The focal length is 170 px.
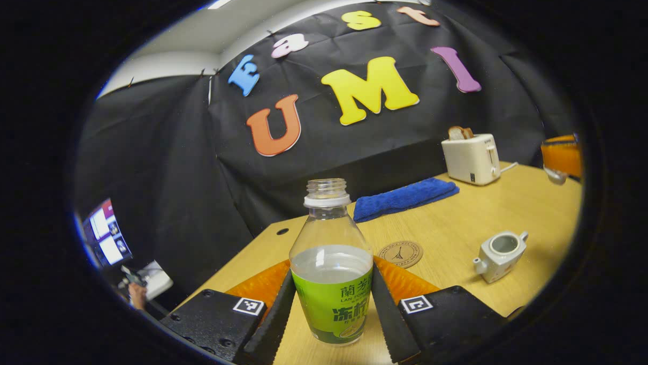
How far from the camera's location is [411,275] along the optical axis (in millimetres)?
88

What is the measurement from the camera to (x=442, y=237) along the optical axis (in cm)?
23.7

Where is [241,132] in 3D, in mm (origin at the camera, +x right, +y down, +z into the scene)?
(-442, -303, 801)

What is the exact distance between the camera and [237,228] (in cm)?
81.9

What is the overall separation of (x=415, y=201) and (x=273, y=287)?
0.428 m

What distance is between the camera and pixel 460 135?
1.323 ft

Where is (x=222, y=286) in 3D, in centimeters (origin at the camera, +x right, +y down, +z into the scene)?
(-25.3, 28.0, 28.6)

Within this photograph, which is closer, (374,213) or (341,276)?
(341,276)

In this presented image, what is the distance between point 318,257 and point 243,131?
0.898 m

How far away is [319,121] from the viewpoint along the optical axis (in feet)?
2.183

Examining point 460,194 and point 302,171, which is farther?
point 302,171

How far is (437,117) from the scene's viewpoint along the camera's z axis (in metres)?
0.514

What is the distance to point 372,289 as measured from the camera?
100 mm

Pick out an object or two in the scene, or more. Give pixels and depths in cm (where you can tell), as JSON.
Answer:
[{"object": "wooden table", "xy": [470, 218], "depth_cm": 24.3}, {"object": "white toaster", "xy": [471, 158], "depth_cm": 34.8}, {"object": "round cork coaster", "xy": [400, 254], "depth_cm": 24.3}, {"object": "uncapped water bottle", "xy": [331, 277]}, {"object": "folded blue towel", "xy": [405, 199], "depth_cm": 44.0}, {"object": "white teapot", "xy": [500, 255]}]

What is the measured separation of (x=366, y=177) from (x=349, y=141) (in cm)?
17.4

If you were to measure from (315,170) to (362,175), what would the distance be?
19.1 centimetres

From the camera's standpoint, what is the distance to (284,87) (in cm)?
69.9

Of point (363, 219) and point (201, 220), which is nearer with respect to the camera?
point (363, 219)
